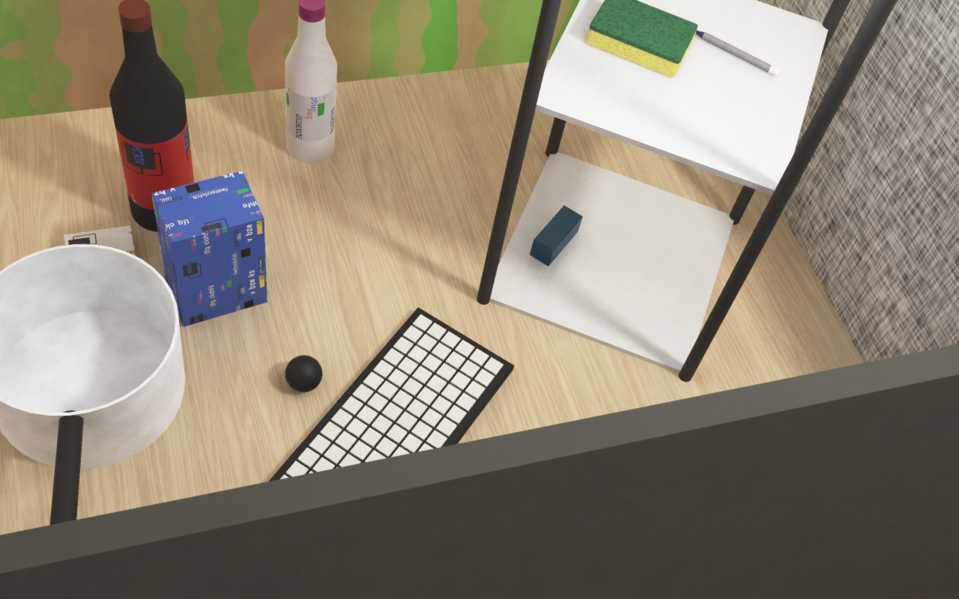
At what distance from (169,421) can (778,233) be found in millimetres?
782

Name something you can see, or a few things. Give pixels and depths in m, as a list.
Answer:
- block (556, 235): 1.342 m
- pen (738, 52): 1.130 m

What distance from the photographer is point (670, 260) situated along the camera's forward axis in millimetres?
1384

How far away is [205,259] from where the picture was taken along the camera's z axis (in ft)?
3.84

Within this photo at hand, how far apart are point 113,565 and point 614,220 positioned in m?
0.94

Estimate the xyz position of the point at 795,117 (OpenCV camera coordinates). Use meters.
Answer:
(0.306, -0.176, 1.096)

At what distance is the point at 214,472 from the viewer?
1.15 meters

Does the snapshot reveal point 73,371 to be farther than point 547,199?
No

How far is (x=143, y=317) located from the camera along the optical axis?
1.23 metres

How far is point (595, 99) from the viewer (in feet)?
3.52

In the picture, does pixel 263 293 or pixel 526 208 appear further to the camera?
pixel 526 208

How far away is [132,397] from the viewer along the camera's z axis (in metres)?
1.07

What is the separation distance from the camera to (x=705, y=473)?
2.303 feet

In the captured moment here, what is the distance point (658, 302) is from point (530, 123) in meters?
0.36

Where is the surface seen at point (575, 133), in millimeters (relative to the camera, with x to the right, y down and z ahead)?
(127, -220, 1498)

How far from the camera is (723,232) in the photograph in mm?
1422

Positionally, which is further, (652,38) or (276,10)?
(276,10)

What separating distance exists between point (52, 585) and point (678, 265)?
3.119ft
